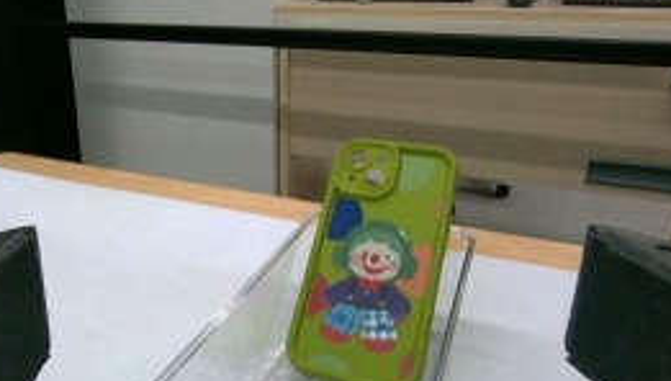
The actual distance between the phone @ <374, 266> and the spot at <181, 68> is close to 58.4 inches.
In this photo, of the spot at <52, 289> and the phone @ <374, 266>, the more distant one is the spot at <52, 289>.
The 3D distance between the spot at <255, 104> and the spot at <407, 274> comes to 54.0 inches.
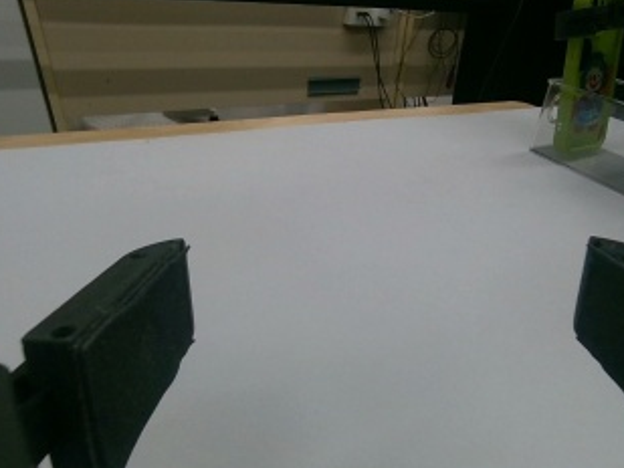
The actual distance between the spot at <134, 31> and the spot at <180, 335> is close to 55.4 inches.
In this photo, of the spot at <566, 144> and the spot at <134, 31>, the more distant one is the spot at <134, 31>.
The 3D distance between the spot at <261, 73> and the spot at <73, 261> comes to 53.3 inches.
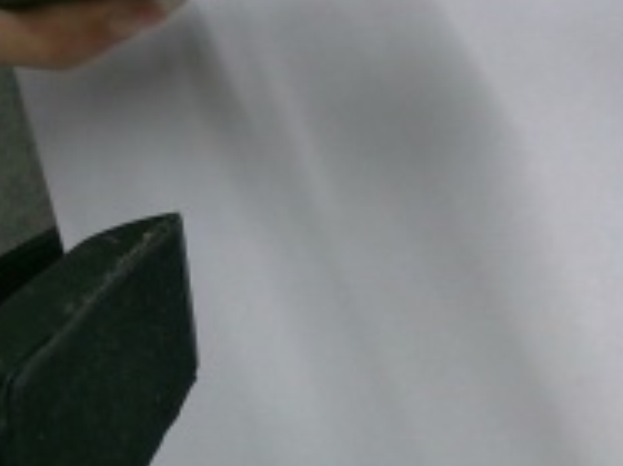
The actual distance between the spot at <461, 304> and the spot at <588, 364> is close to 2.0 inches.
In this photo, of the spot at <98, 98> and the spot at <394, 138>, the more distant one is the spot at <98, 98>.
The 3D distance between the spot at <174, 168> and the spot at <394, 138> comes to 3.7 inches.
